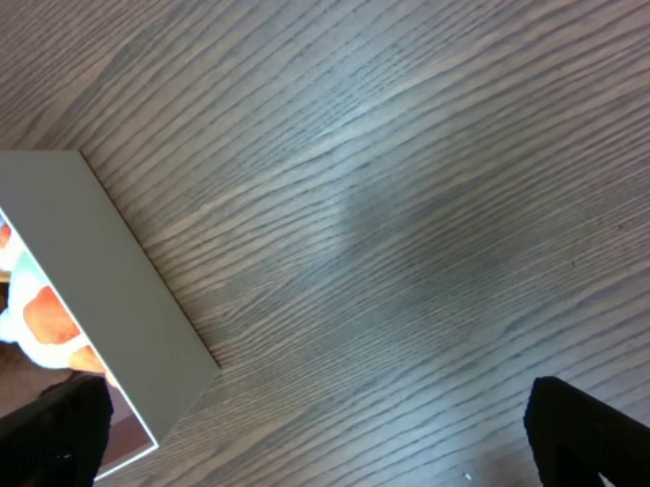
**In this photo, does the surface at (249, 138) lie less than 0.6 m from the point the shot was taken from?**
Yes.

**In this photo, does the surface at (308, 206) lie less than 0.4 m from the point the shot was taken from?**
Yes.

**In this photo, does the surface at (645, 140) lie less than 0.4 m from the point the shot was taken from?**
Yes.

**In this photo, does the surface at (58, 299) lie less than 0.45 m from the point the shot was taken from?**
Yes.

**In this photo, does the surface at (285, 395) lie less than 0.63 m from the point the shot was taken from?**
Yes.

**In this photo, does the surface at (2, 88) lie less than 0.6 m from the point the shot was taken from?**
Yes.

